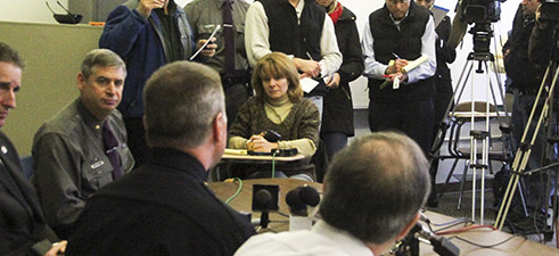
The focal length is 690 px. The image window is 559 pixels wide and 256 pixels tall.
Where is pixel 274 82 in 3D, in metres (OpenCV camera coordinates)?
(-0.02, -0.24, 3.71)

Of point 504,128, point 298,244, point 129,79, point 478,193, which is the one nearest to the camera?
point 298,244

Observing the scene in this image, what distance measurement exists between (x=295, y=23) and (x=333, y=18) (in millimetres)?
589

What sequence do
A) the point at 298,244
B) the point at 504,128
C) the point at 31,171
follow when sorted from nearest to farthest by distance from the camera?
the point at 298,244, the point at 31,171, the point at 504,128

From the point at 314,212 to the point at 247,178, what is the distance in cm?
159

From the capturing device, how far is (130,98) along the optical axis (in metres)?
3.72

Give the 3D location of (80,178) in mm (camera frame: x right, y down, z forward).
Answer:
(-708, 178, 2456)

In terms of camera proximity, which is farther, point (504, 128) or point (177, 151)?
point (504, 128)

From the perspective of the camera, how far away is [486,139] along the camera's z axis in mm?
4467

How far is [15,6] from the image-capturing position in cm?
430

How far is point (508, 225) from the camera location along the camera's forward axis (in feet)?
15.3

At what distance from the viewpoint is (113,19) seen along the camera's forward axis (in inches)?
147

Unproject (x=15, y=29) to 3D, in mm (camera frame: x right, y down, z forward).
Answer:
(-1516, -568, 3952)

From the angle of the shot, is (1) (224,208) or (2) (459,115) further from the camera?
(2) (459,115)

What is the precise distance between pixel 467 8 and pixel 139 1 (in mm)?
2003

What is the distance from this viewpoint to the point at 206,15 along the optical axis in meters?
4.18

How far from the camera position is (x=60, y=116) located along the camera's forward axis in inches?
97.8

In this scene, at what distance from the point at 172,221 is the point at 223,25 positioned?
2.89 metres

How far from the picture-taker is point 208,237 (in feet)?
4.73

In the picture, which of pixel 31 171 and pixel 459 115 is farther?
pixel 459 115

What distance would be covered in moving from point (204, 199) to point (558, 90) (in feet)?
12.5

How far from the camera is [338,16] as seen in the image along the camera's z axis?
4.75 m

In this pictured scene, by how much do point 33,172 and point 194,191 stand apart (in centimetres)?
115
